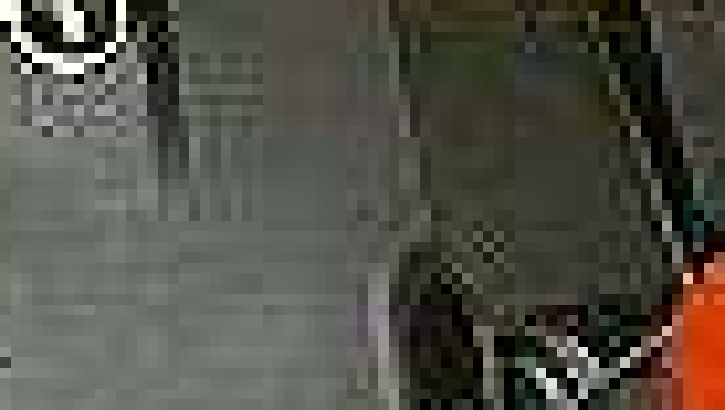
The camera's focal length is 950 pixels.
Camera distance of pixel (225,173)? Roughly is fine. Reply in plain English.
Estimated at 500 millimetres.
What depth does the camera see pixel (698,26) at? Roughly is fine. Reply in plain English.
Pixel (698,26) sits about 649 millimetres away.
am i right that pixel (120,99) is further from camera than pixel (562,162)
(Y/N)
N.
